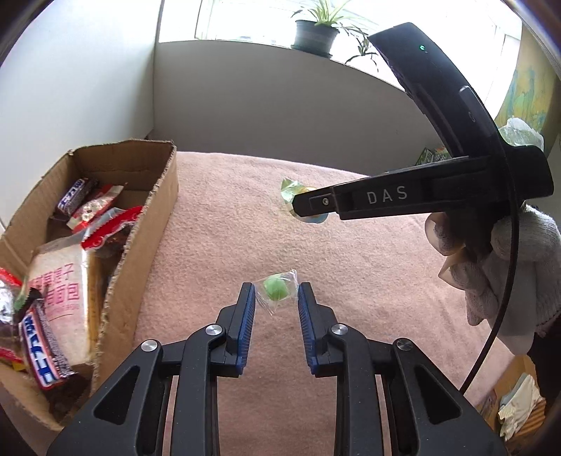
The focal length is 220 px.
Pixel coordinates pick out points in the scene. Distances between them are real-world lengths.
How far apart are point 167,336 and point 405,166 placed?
3.399ft

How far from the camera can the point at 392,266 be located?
22.5cm

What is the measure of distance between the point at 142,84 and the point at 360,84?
0.69 m

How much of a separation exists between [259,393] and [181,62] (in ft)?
2.50

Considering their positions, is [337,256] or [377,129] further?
[377,129]

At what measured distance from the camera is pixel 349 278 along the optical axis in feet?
0.67

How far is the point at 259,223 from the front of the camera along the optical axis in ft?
0.74

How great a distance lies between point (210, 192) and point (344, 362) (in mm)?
223

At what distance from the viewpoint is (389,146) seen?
0.74 metres

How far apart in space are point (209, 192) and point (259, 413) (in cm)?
22.5

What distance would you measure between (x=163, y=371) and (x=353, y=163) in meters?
0.89

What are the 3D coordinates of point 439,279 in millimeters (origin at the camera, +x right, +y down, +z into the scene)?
(220, 63, 225)

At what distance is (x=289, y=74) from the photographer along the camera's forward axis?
534mm

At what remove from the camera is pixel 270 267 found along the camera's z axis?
0.19 meters

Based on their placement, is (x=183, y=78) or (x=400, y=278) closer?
(x=400, y=278)

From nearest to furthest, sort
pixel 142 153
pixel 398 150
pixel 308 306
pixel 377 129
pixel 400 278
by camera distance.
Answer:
pixel 308 306 → pixel 142 153 → pixel 400 278 → pixel 377 129 → pixel 398 150

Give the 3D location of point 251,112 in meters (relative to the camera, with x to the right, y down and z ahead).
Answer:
(-0.082, -0.389, 0.622)

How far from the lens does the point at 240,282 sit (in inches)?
6.94

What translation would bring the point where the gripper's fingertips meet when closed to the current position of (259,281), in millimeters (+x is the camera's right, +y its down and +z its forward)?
(-13, 4, 37)

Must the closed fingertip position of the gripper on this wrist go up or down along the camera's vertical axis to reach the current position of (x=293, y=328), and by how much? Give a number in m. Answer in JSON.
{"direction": "down", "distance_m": 0.040}

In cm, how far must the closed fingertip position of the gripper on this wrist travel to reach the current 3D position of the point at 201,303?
6.7

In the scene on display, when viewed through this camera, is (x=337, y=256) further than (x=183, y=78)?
No

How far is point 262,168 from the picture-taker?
0.29 metres

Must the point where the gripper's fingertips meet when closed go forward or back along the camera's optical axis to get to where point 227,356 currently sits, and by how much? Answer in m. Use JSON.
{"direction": "back", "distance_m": 0.063}

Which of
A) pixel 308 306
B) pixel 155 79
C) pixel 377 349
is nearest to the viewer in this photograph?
pixel 377 349

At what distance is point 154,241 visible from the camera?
16.0 centimetres

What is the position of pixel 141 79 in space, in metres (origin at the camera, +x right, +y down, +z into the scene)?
(-0.383, -0.433, 0.403)
